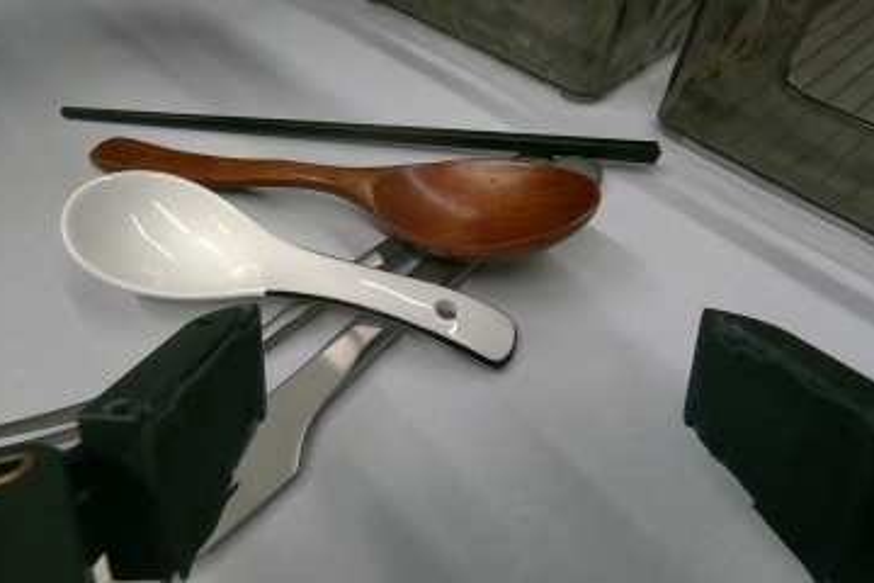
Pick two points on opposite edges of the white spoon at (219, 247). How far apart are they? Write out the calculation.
True span ≈ 12.0 cm
Opposite edges: (65, 216), (474, 299)
Apparent span = √((474 − 65)² + (299 − 216)²) = 417 px
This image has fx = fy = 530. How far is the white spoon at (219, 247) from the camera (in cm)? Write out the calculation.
Distance from the camera = focal length × true span / apparent span = 530 × 12.0 / 417 = 15.3 cm
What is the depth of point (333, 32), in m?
0.260
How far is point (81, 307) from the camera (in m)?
0.160
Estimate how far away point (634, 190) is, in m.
0.182
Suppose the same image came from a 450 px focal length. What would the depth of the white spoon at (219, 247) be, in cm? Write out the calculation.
Distance from the camera = focal length × true span / apparent span = 450 × 12.0 / 417 = 12.9 cm
